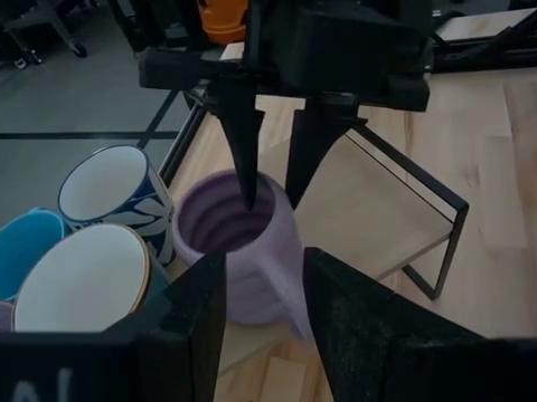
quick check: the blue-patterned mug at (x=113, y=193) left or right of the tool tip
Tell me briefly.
The blue-patterned mug at (x=113, y=193)? left.
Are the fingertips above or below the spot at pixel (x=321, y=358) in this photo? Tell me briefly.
In the photo, the fingertips are above the spot at pixel (x=321, y=358).
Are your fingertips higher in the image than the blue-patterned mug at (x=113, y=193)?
No.
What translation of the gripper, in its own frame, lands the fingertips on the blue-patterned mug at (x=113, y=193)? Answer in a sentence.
Shift 4.4 inches left, 1.4 inches down and 7.1 inches forward.
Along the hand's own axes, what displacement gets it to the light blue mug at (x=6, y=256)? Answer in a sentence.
The fingertips will meet the light blue mug at (x=6, y=256) after a gripper-frame move of 8.4 inches left, 3.7 inches down and 7.2 inches forward.
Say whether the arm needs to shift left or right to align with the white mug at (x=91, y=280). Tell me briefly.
Left, I think.
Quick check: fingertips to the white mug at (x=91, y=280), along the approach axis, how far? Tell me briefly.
About 3.9 inches along the axis.
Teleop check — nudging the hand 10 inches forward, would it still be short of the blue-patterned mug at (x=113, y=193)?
No
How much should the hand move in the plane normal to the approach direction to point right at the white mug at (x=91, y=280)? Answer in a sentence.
The alignment correction needed for the white mug at (x=91, y=280) in the tool frame is 4.0 inches left and 2.6 inches down.
